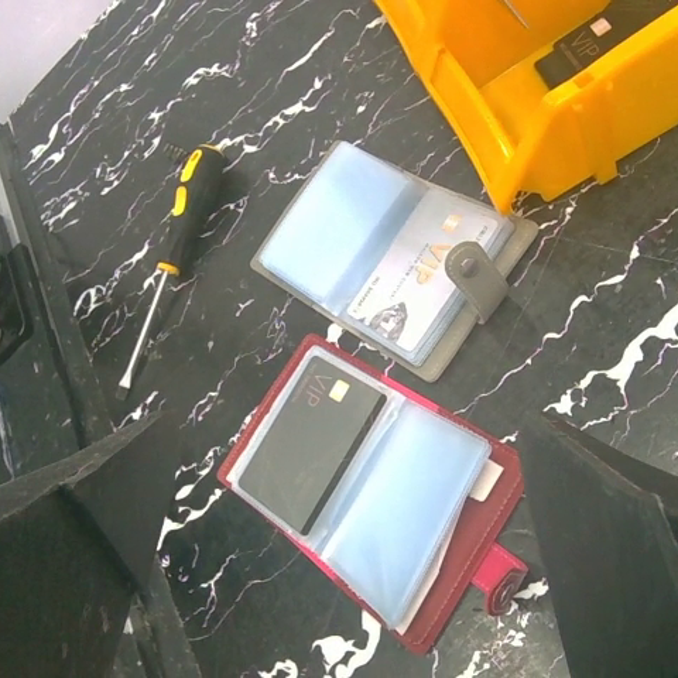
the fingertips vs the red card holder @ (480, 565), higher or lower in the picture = higher
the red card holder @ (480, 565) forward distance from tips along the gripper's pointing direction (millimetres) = 19
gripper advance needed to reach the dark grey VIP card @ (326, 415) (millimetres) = 104
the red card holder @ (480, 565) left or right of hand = right
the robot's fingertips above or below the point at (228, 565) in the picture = above
